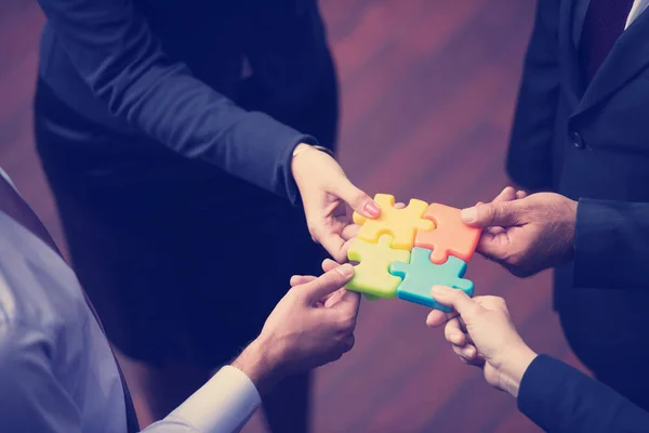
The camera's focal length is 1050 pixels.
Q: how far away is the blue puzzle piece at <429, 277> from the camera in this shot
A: Estimated at 110.2 centimetres.
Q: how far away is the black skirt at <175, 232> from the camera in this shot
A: Estimated at 128.4 centimetres.
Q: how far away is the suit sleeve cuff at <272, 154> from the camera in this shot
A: Estimated at 114.4 centimetres.
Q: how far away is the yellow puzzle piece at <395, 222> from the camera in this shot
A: Estimated at 114.4 centimetres.
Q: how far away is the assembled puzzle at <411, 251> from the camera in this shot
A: Estimated at 112.9 centimetres.
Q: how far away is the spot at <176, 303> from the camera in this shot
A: Estimated at 135.8 centimetres.
